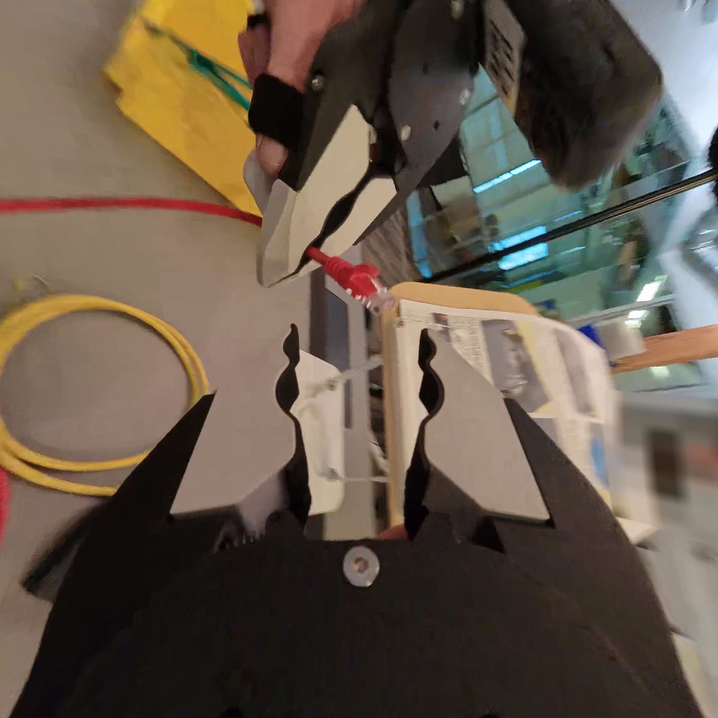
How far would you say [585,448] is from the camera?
0.37 meters

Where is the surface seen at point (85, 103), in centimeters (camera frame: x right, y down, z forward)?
(-25.6, -23.9, 28.2)

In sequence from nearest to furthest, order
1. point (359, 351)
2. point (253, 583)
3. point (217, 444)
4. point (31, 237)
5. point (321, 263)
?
point (253, 583), point (217, 444), point (321, 263), point (31, 237), point (359, 351)

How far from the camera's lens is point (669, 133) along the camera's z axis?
9.999 ft

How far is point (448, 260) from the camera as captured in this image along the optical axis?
15.846 feet

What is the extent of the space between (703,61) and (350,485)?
4.15m

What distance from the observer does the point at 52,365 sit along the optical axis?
0.723ft

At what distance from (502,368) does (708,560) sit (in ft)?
14.73

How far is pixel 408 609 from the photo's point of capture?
1.76 inches

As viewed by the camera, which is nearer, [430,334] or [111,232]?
[430,334]

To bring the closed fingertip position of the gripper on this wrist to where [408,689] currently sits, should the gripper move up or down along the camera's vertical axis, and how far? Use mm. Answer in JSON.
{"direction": "down", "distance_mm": 57}

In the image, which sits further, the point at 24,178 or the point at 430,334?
the point at 24,178

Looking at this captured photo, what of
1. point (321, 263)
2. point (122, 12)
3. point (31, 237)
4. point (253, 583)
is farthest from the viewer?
point (122, 12)

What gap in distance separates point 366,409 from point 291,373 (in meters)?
0.50

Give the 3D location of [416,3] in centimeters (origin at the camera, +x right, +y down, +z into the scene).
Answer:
(2.0, -12.6, 10.6)

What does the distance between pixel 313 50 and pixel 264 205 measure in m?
0.07

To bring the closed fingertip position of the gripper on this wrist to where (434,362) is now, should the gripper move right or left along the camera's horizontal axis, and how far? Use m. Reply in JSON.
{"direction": "right", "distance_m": 0.026}

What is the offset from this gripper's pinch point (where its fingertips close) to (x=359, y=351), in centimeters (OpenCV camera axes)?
(0.1, -0.1, 47.3)

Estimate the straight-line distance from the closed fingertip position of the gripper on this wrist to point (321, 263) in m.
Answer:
0.04

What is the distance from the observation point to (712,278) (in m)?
2.66

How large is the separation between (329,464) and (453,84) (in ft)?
1.41

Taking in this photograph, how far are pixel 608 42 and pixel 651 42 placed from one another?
4.41 metres

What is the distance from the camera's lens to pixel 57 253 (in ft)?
0.78

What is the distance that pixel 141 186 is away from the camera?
30.9 centimetres

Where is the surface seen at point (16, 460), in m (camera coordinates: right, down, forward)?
(-0.216, 0.064, 0.190)

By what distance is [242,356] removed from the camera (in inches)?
14.44

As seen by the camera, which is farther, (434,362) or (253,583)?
(434,362)
